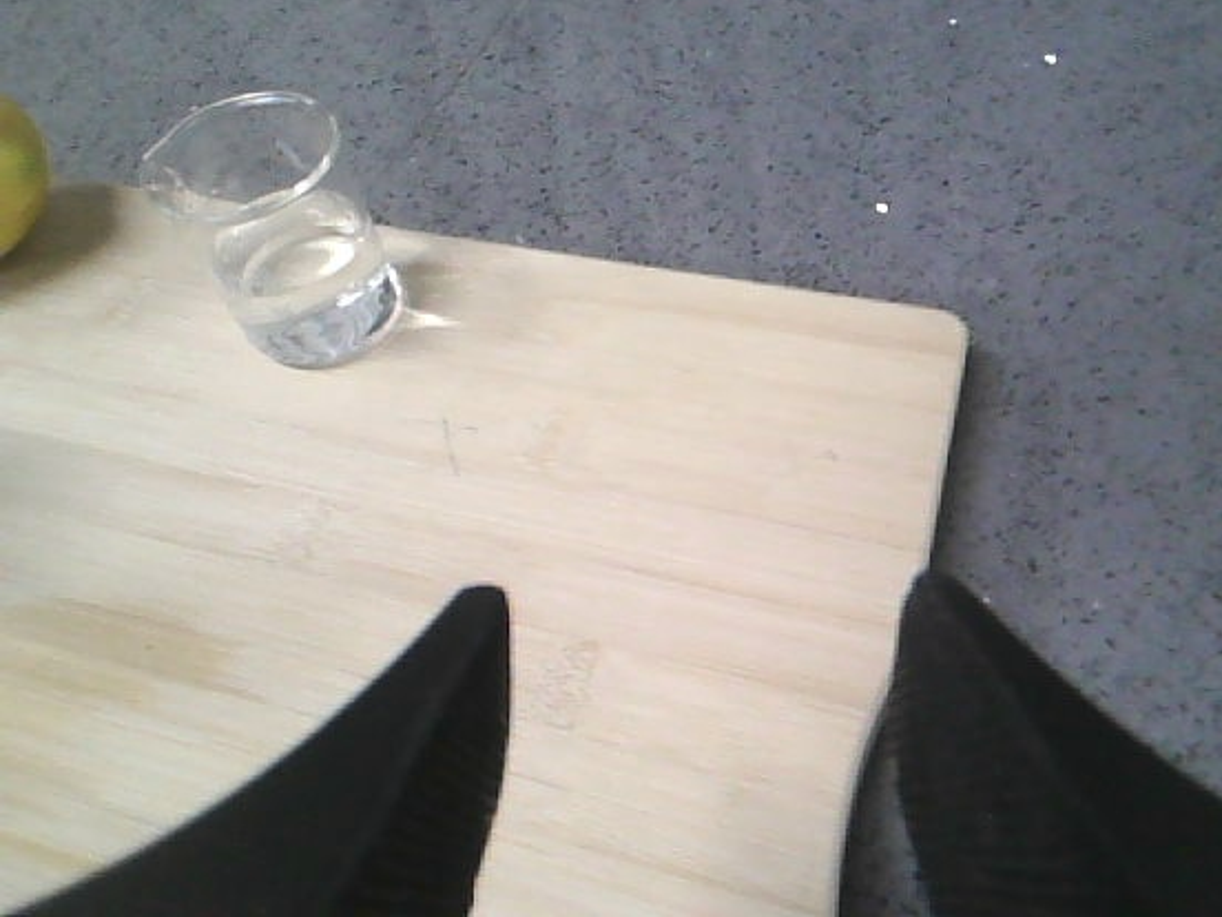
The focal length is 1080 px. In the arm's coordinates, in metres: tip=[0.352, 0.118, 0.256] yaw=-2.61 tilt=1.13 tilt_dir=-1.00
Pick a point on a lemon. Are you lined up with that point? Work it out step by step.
Lemon: pixel (23, 142)
Going straight down, the gripper lands: below the image
Error right in the image ≈ -0.207 m
Error up in the image ≈ 0.218 m
Image right, in the arm's axes = (cos(yaw), sin(yaw)) = (cos(-2.61), sin(-2.61)) = (-0.862, -0.507)
Image up, in the arm's axes = (-sin(yaw), cos(yaw)) = (0.507, -0.862)
Move = error right · image right + error up · image up = -0.207 · (-0.862, -0.507) + 0.218 · (0.507, -0.862) = (0.289, -0.083) m
Target = tip + move = (0.352, 0.118) + (0.289, -0.083) = (0.641, 0.035) m
Distance to move = √(0.289² + (-0.083)²) = 0.301 m
Lined up (within 0.02 m)? 0.301 ≥ 0.02, so no
